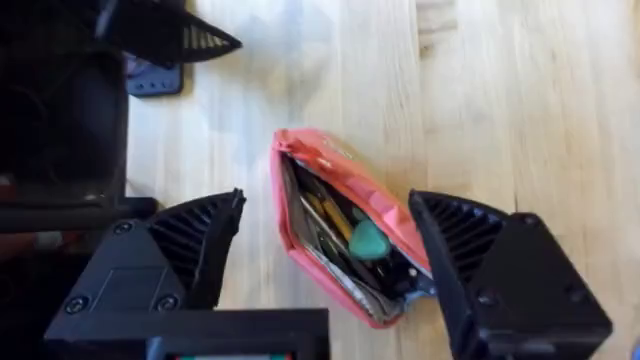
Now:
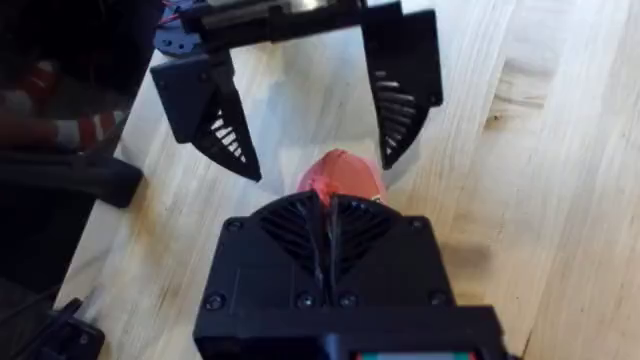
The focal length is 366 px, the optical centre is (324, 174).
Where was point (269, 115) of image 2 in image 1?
[247, 112]
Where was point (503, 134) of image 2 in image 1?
[436, 57]
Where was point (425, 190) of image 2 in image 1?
[394, 122]
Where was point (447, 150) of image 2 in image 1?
[399, 85]
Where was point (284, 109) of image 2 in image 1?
[257, 102]
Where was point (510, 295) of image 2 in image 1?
[490, 175]
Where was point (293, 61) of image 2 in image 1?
[250, 62]
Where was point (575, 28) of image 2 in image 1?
out of view
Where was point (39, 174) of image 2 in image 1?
[81, 212]
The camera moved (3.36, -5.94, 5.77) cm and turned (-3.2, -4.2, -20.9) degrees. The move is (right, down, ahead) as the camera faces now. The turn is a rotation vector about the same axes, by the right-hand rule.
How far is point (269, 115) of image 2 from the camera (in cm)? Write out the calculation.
Match in image 1: (247, 112)
Lens distortion: small
With the camera's turn undone = (247, 112) rotated by (3.2, 4.2, 20.9) degrees = (304, 73)
Shift in y = 73 - 115 = -42 px
Pixels from centre = 73 - 174 = -101 px
Depth = (focal length * move down - pixels from centre * move ahead) / shift = (366 * (-5.94) - (-101) * 5.77) / (-42) = (-2174.04 - (-582.77)) / (-42) = -1591.27 / (-42) = 37.9 cm
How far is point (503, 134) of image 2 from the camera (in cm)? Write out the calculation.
Match in image 1: (436, 57)
Lens distortion: small
With the camera's turn undone = (436, 57) rotated by (3.2, 4.2, 20.9) degrees = (508, 86)
Shift in y = 86 - 134 = -48 px
Pixels from centre = 86 - 174 = -88 px
Depth = (focal length * move down - pixels from centre * move ahead) / shift = (366 * (-5.94) - (-88) * 5.77) / (-48) = (-2174.04 - (-507.76)) / (-48) = -1666.28 / (-48) = 34.7 cm
